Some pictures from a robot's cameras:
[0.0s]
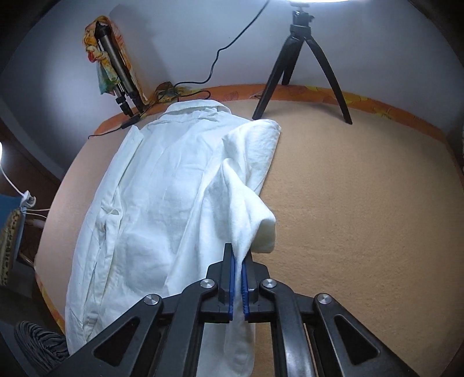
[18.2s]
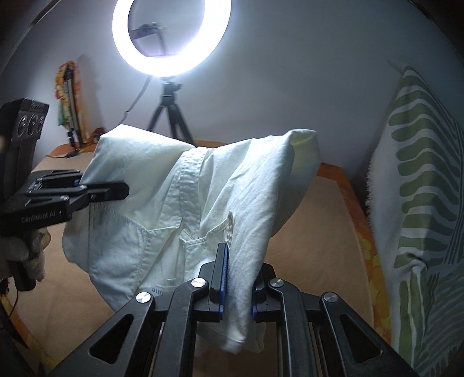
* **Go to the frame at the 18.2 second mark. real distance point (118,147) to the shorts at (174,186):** 7.2 centimeters
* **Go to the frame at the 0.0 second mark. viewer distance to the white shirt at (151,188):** 23.7 centimeters
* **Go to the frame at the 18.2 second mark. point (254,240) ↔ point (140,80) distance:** 49.6 centimeters
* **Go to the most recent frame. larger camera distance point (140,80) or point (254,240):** Point (140,80)
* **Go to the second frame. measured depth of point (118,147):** 14.5 centimeters
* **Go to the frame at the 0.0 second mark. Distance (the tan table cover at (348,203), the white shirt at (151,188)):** 26.0 centimeters
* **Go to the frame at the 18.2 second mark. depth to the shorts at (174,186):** 16.8 centimeters
